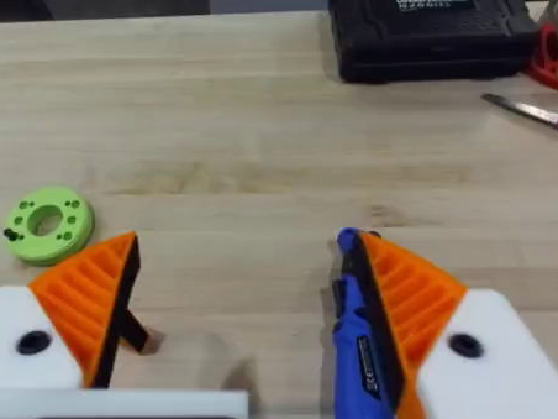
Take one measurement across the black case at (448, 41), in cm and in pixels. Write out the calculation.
True size: about 23.0 cm
Opposite edges: (336, 41), (536, 41)
Size in the image = 536 - 336 = 200 px
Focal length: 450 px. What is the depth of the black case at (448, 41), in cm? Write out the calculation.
Distance = focal length * true size / size in the image = 450 * 23.0 / 200 = 51.8 cm
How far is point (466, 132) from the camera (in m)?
0.530
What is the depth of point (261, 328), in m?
0.427
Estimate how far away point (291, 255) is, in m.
0.463
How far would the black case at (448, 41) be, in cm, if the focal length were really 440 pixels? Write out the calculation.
Distance = focal length * true size / size in the image = 440 * 23.0 / 200 = 50.6 cm
